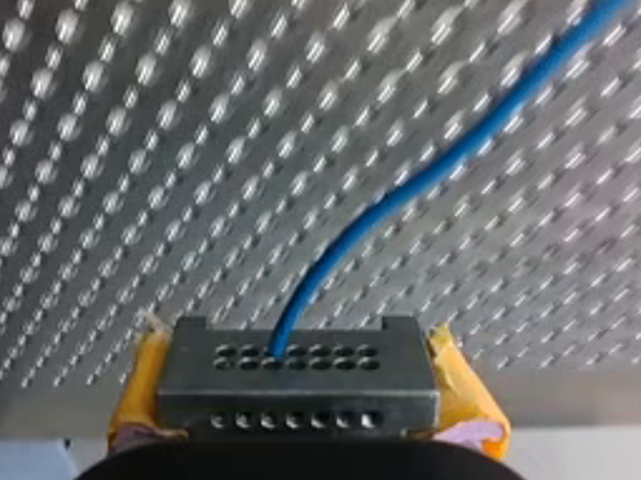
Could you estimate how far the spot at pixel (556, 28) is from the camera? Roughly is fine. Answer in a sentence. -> The spot at pixel (556, 28) lies at roughly 9 inches from the camera.
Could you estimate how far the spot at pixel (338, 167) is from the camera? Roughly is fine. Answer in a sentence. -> The spot at pixel (338, 167) lies at roughly 11 inches from the camera.
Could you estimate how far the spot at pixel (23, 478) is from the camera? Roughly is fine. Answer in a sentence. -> The spot at pixel (23, 478) lies at roughly 21 inches from the camera.
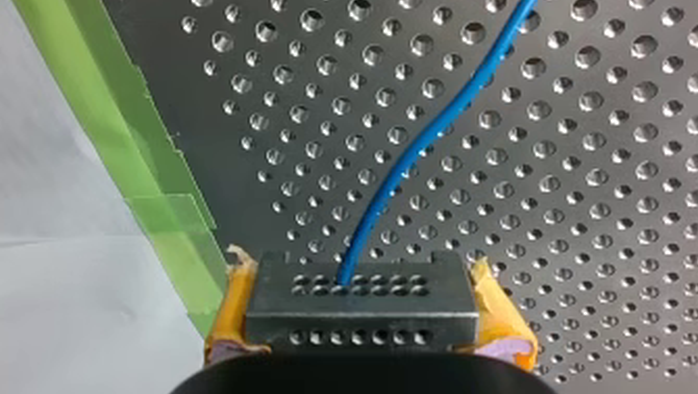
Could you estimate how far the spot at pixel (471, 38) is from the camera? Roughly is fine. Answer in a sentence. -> The spot at pixel (471, 38) lies at roughly 10 inches from the camera.
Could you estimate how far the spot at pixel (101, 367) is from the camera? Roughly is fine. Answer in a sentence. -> The spot at pixel (101, 367) lies at roughly 18 inches from the camera.
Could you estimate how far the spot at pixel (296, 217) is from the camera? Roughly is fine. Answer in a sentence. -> The spot at pixel (296, 217) lies at roughly 13 inches from the camera.
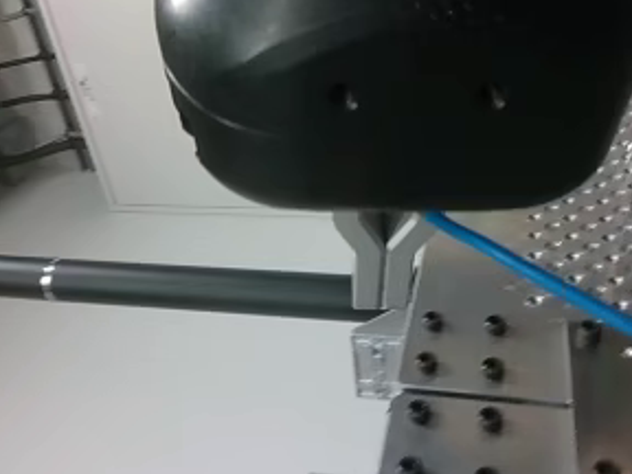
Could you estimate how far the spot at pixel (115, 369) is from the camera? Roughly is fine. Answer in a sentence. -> The spot at pixel (115, 369) lies at roughly 53 inches from the camera.
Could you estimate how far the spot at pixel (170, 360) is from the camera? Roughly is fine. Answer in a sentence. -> The spot at pixel (170, 360) lies at roughly 53 inches from the camera.
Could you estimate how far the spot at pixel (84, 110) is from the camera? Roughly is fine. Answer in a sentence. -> The spot at pixel (84, 110) lies at roughly 67 inches from the camera.
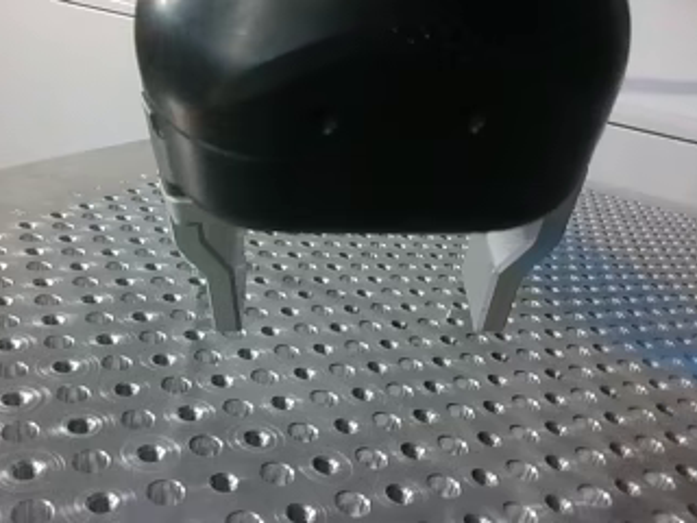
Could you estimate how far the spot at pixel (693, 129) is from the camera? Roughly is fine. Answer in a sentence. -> The spot at pixel (693, 129) lies at roughly 43 inches from the camera.
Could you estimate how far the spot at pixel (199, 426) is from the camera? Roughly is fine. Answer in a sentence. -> The spot at pixel (199, 426) lies at roughly 7 inches from the camera.
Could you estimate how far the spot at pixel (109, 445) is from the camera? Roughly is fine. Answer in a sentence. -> The spot at pixel (109, 445) lies at roughly 6 inches from the camera.
